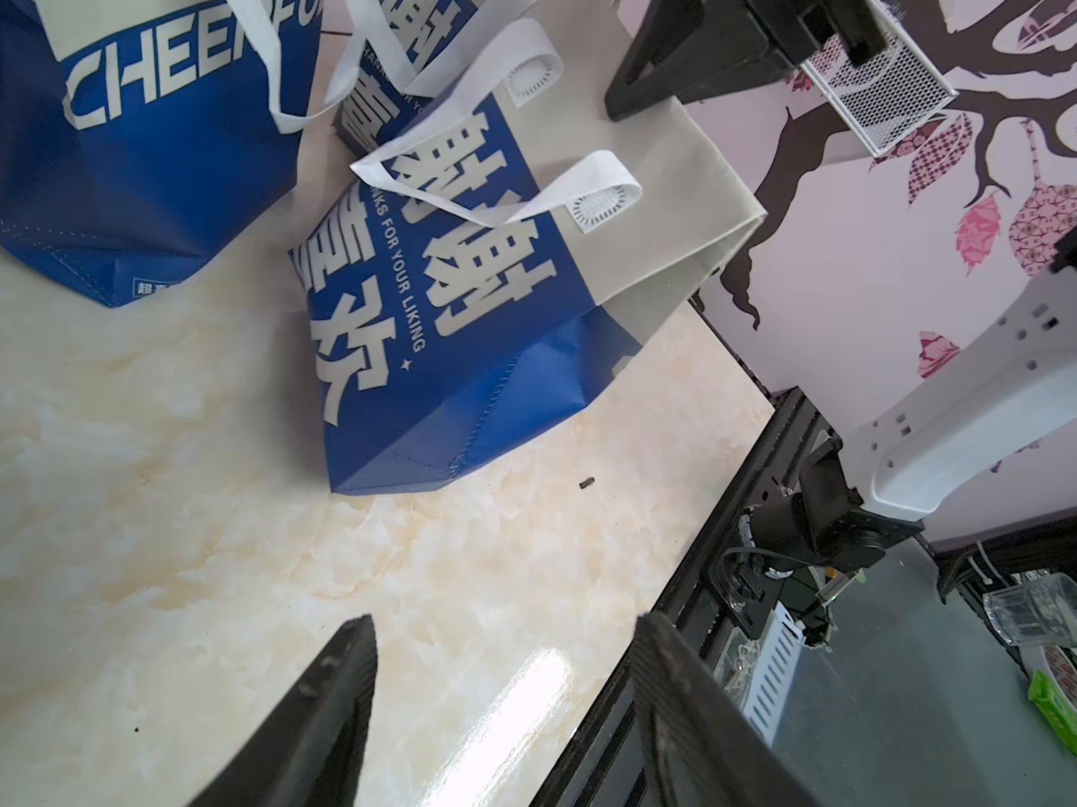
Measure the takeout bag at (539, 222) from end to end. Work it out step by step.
Real size ≈ 23.7 cm
Endpoints: (323, 416), (676, 100)
Apparent size = √((676 - 323)² + (416 - 100)²) = 474 px
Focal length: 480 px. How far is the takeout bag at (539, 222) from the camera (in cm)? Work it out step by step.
Distance from the camera = focal length · real size / apparent size = 480 · 23.7 / 474 = 24.0 cm
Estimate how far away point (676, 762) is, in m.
0.07
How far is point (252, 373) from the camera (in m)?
0.34
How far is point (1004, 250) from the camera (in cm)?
53.4
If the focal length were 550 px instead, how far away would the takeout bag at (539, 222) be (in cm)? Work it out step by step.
Distance from the camera = focal length · real size / apparent size = 550 · 23.7 / 474 = 27.5 cm
